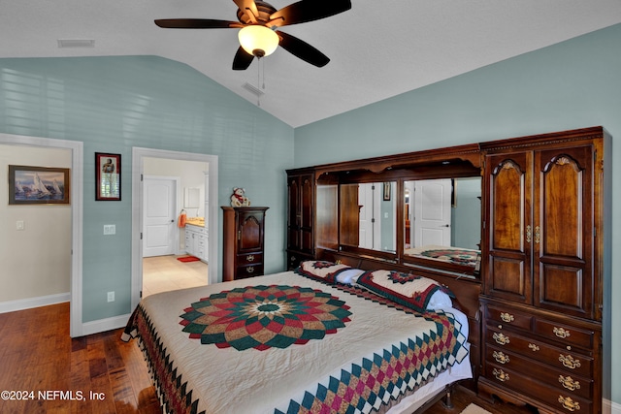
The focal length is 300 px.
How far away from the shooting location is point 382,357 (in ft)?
5.69

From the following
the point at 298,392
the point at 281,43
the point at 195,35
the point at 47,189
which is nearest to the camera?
the point at 298,392

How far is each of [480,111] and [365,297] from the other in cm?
200

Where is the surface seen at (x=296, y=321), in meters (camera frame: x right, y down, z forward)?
(-0.10, 0.80, 2.12)

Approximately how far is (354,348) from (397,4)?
2450 millimetres

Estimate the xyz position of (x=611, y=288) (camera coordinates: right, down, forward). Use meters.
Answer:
(2.13, 0.58, 2.13)

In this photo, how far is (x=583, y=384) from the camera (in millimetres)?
1904

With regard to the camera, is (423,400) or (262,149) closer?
(423,400)

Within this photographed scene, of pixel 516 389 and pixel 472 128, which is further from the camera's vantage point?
pixel 472 128

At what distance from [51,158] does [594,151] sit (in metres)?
5.96

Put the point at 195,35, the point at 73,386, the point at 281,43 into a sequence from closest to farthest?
the point at 281,43, the point at 73,386, the point at 195,35

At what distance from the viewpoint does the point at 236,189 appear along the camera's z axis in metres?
4.49

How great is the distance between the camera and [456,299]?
2.60 m

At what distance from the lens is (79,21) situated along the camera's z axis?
2654 millimetres

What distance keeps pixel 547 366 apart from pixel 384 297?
117 centimetres

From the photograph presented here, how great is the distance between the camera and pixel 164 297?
2602 mm

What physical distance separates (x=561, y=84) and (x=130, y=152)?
4.35 meters

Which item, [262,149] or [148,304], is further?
[262,149]

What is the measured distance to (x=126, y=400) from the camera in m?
2.30

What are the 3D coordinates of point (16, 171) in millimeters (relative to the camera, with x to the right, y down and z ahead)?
(-3949, -481, 4051)

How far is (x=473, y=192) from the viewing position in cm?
277

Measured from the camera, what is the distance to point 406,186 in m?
3.27

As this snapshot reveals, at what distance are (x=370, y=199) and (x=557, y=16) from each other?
2.22 meters
